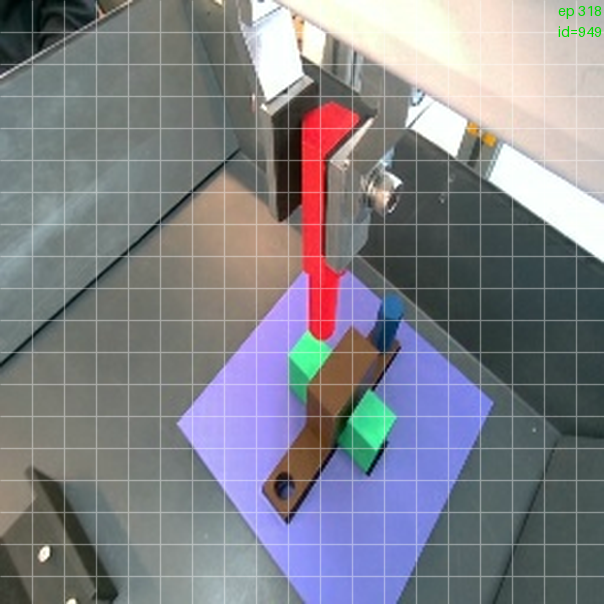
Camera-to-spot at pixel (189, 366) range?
I'd say 45.2 cm.
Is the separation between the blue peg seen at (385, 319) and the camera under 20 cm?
Nope.
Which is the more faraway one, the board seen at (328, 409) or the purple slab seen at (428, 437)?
The purple slab sits farther back.
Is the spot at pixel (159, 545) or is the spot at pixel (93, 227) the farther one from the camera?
Farther: the spot at pixel (93, 227)
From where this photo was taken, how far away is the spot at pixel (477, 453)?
40.6 cm, roughly.
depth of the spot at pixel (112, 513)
The depth is 38.4 cm.
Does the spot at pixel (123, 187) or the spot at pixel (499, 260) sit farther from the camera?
The spot at pixel (123, 187) sits farther back.
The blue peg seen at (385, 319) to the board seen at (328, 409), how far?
About 9.5 cm apart.
